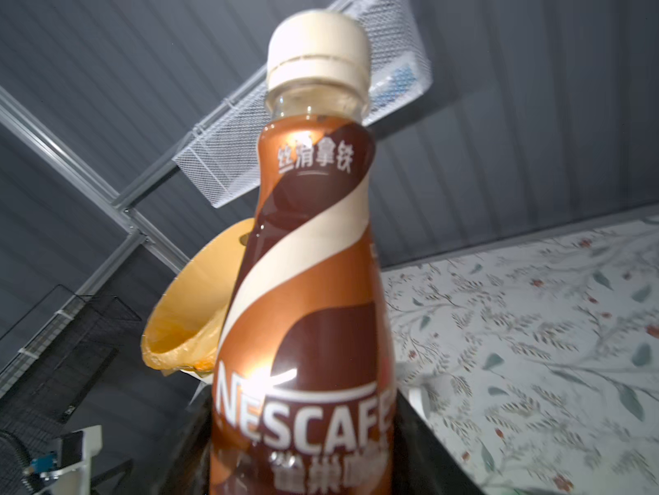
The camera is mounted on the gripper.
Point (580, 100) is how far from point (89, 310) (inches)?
~39.7 inches
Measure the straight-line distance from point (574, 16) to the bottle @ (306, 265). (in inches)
~18.6 inches
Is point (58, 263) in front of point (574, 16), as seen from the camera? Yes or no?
no
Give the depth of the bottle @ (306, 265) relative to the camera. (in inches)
~2.7 inches
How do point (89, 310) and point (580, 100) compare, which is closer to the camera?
point (580, 100)
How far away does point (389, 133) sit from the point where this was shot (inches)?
~18.6 inches
